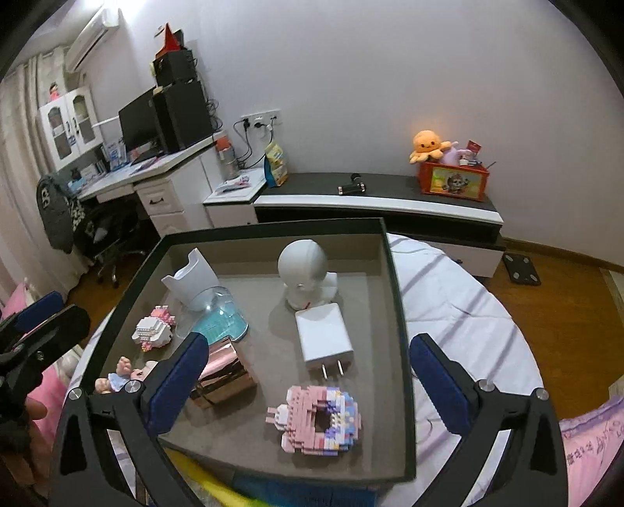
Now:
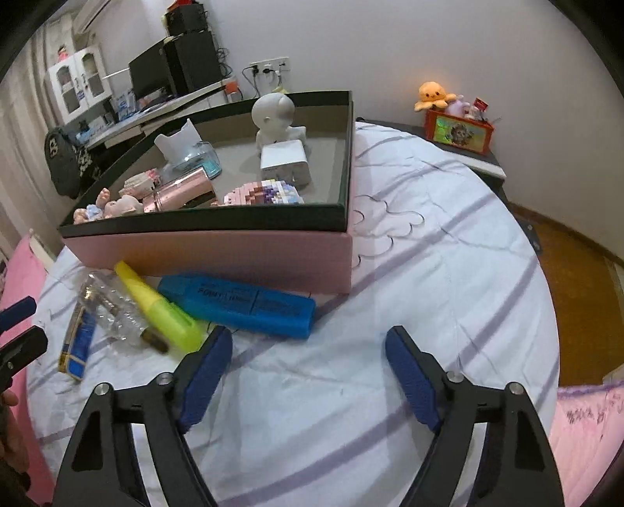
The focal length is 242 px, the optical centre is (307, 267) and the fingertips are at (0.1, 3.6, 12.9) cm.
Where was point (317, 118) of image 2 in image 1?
[341, 247]
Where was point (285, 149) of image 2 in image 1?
[325, 325]
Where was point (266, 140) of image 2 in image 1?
[297, 299]
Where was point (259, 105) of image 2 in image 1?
[288, 258]
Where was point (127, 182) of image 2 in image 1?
[140, 327]
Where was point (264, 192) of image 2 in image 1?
[325, 405]
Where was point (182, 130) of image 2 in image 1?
[192, 267]
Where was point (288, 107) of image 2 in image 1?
[320, 263]
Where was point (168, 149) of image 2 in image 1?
[180, 294]
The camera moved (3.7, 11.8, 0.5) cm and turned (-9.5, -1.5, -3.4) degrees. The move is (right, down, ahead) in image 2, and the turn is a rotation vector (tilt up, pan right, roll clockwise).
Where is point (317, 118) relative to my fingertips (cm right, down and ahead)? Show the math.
Match in image 1: (341, 247)
Lens distortion: too large to triangulate
Estimated depth ≈ 24.9 cm
Right of the camera ≈ 1.2 cm
Down from the camera ≈ -17.8 cm
Offset = (right, down, depth) - fingertips = (1.2, -17.8, 24.9) - (0.1, 3.6, 12.9) = (1.1, -21.4, 12.0) cm
Is that point where the fingertips would close? no
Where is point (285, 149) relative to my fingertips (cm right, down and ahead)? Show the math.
Match in image 1: (325, 325)
Lens distortion: too large to triangulate
Estimated depth ≈ 19.2 cm
Right of the camera ≈ -1.9 cm
Down from the camera ≈ -10.3 cm
Offset = (right, down, depth) - fingertips = (-1.9, -10.3, 19.2) - (0.1, 3.6, 12.9) = (-2.0, -13.9, 6.3) cm
Is that point where the fingertips would close? no
